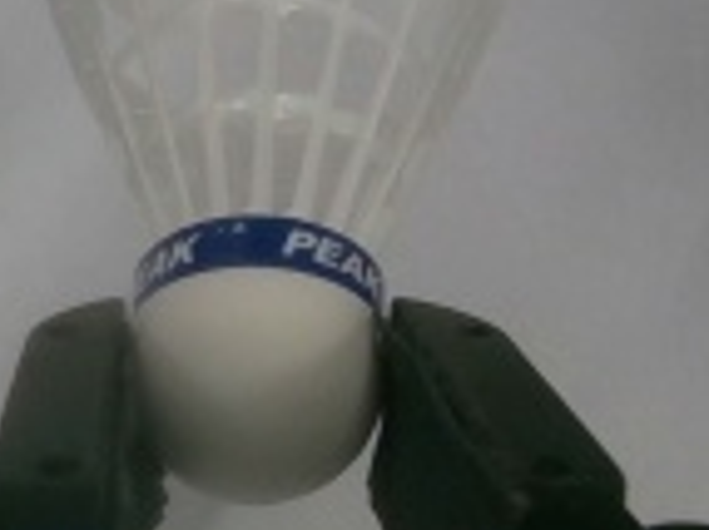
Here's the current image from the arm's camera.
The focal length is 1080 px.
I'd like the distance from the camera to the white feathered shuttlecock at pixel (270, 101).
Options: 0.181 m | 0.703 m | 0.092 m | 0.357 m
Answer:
0.092 m
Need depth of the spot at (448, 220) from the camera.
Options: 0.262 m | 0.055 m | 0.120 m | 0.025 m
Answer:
0.262 m
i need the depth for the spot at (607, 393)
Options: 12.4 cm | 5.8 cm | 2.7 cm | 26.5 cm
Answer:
26.5 cm
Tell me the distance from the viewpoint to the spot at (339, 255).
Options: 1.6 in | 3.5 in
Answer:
3.5 in
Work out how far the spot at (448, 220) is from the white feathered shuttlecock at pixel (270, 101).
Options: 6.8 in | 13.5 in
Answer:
6.8 in
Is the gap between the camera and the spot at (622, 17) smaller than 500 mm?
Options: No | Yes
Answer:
Yes
